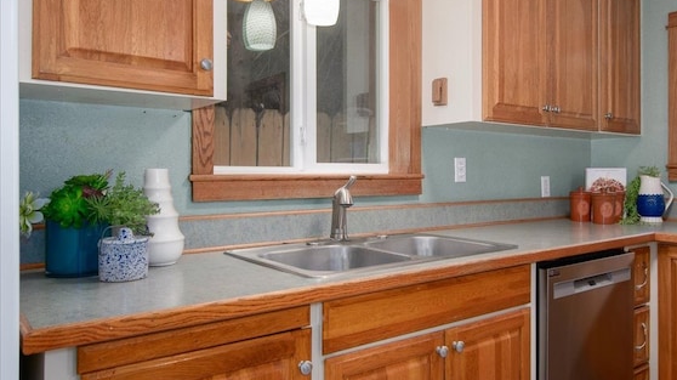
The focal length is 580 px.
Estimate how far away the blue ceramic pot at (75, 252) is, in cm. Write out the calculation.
Edge pixels: (44, 232), (103, 232)
Real span ≈ 15.3 cm
Apparent span = 103 − 44 = 59 px
Depth = focal length × real span ÷ apparent span = 580 × 15.3 ÷ 59 = 150.4 cm
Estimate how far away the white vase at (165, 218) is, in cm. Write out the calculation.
Edge pixels: (160, 168), (167, 265)
Real span ≈ 28.0 cm
Apparent span = √((167 − 160)² + (265 − 168)²) = 97 px
Depth = focal length × real span ÷ apparent span = 580 × 28.0 ÷ 97 = 167.4 cm
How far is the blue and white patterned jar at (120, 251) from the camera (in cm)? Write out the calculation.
Edge pixels: (123, 226), (123, 282)
Real span ≈ 13.8 cm
Apparent span = 282 − 226 = 56 px
Depth = focal length × real span ÷ apparent span = 580 × 13.8 ÷ 56 = 142.9 cm
